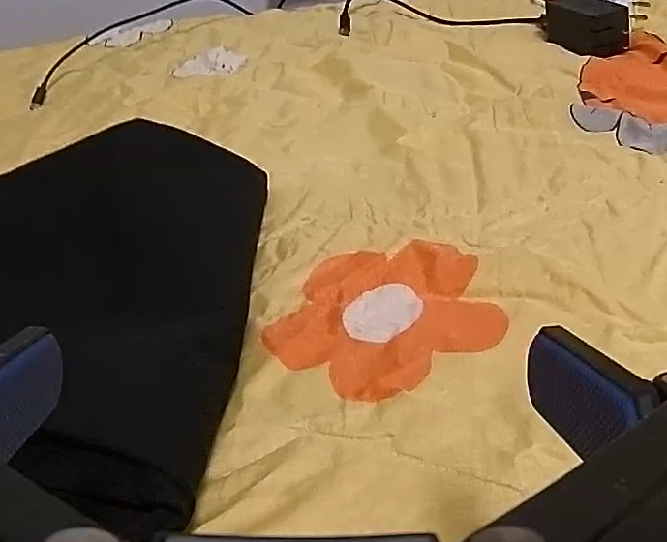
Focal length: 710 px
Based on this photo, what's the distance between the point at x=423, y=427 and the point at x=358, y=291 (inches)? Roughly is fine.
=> about 3 inches
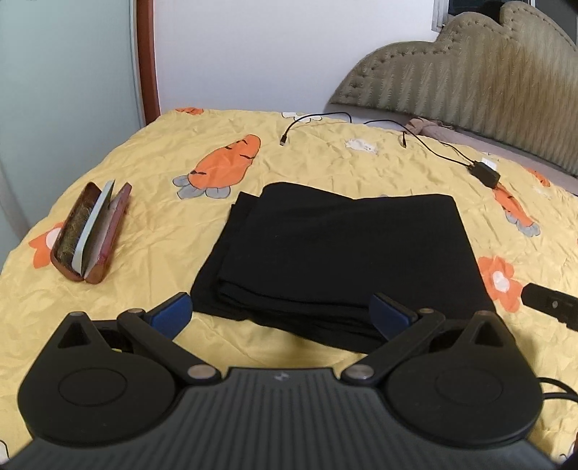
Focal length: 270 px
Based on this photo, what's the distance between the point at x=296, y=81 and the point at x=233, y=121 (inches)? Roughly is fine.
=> about 20 inches
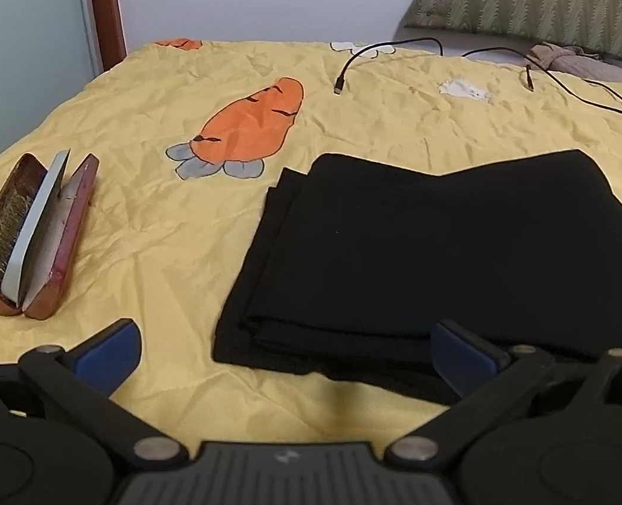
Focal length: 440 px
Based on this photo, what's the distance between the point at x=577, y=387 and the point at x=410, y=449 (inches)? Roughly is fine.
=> about 2 inches
